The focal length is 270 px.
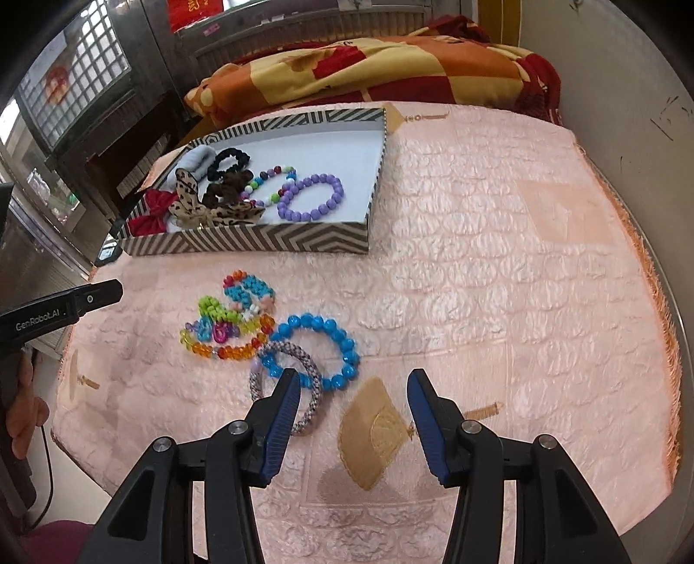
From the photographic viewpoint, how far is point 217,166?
12.37 inches

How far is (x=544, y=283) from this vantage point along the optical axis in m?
0.18

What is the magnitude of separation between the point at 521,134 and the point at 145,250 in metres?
0.53

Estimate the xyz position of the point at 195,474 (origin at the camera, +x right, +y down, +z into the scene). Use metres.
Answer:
(-0.047, 0.051, 0.060)

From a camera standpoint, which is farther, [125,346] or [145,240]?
[145,240]

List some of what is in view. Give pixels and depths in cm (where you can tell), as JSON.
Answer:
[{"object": "braided bangle", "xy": [299, 390]}, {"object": "blue bead bracelet", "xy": [316, 352]}, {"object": "striped shallow box", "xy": [260, 241], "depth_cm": 21.4}, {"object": "wall", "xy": [628, 87]}, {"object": "purple bead bracelet", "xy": [312, 198]}]

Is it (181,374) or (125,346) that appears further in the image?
(125,346)

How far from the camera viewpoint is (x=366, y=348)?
7.04 inches

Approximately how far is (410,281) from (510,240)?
0.352 ft

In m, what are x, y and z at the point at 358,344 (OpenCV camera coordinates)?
(0.006, 0.025, 0.180)

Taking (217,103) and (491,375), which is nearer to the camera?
(491,375)

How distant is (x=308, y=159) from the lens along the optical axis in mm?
287

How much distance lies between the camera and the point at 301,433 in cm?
15.7

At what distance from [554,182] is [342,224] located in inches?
11.22

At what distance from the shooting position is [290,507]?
0.442 feet

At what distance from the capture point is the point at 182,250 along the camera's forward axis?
239 millimetres

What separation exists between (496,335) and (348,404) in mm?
113

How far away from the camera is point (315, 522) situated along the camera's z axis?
0.422 feet
